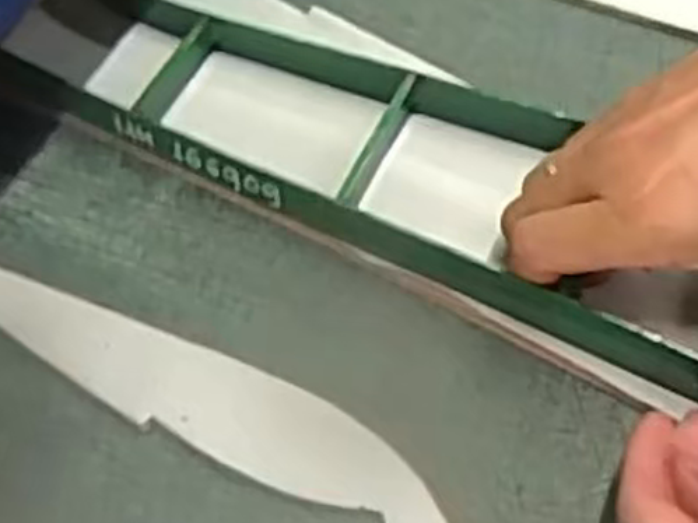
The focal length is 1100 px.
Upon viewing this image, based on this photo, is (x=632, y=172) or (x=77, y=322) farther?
(x=77, y=322)

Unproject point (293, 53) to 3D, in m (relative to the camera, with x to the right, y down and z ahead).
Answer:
(-0.025, -0.092, 0.483)

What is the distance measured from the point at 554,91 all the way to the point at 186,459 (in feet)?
0.776

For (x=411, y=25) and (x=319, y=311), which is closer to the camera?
(x=319, y=311)

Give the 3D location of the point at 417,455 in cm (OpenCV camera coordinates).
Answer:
(2.6, 7.1, 41.2)

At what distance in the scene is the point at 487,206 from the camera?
1.504 feet

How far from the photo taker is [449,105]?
0.474m

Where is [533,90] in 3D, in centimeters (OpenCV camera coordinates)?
(8.6, -8.0, 50.6)

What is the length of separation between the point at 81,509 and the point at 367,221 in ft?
0.487

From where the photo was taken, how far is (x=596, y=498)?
0.405 meters

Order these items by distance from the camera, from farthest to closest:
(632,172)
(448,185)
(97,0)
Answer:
(97,0) → (448,185) → (632,172)

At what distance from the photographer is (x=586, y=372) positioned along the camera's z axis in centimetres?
42.6

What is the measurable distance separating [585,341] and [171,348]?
159 mm

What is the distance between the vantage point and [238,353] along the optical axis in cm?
43.2

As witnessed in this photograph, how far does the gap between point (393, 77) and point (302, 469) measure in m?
0.171

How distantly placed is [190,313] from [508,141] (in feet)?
0.510

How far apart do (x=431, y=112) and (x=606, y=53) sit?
9.8 centimetres

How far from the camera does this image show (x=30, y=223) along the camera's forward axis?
464mm

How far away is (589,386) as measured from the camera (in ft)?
1.398

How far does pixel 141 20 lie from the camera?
51.3 cm

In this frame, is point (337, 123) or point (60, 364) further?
point (337, 123)

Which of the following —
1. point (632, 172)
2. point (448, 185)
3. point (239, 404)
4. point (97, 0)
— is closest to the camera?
point (632, 172)

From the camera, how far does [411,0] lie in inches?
20.82
